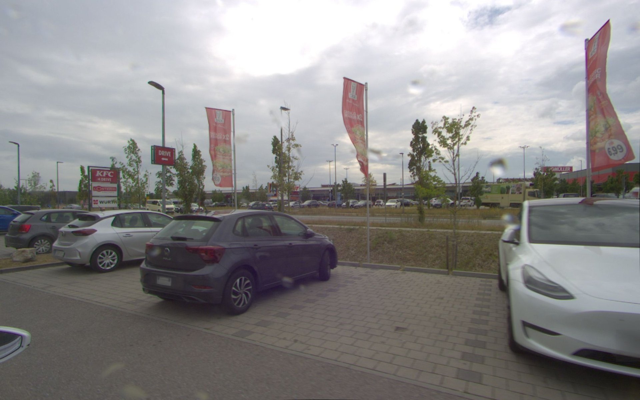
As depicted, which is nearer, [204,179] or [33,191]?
[204,179]

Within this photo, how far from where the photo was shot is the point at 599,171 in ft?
33.0

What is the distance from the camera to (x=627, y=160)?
9.09m

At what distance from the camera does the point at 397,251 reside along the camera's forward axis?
48.6ft

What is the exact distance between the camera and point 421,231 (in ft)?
51.9

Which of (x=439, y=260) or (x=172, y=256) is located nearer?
(x=172, y=256)

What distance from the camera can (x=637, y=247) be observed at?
3.17 metres

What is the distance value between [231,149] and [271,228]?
42.5 ft

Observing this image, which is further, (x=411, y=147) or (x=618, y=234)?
(x=411, y=147)

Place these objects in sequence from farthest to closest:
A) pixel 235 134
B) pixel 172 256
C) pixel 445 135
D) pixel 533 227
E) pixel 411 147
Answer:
1. pixel 411 147
2. pixel 235 134
3. pixel 445 135
4. pixel 172 256
5. pixel 533 227

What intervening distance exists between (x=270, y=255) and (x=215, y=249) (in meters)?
1.06

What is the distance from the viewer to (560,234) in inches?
185

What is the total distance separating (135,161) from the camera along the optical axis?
21624 mm

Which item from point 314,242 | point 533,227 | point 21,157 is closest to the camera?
point 533,227

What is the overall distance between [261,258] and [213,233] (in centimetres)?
85

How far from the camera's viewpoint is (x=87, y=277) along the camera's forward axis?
7.13 m

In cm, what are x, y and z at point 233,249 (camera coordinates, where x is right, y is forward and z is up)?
(-122, 457, -59)

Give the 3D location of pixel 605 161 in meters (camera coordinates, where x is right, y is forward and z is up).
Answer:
(8.53, 9.78, 1.29)

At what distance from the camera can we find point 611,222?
4.56 meters

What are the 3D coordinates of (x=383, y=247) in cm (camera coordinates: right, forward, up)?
(292, 1524, -186)

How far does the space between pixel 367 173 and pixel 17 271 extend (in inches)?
447

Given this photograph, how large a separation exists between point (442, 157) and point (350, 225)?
10458 mm

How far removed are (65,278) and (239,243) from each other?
4.98m
